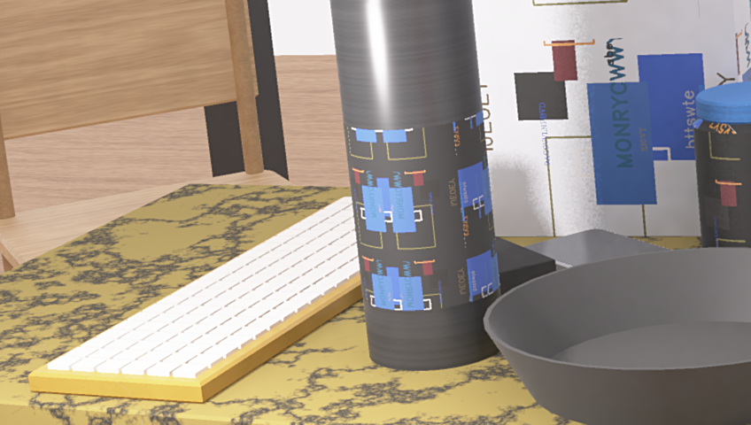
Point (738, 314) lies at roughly 1.46m from the camera.
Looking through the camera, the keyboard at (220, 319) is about 1.54m away.
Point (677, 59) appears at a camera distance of 1.64m.
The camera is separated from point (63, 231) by 3.23m.
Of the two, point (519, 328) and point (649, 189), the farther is point (649, 189).
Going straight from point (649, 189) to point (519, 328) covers 0.30m.
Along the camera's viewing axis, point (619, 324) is 1.46m out.
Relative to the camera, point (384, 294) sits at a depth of 1.44m.
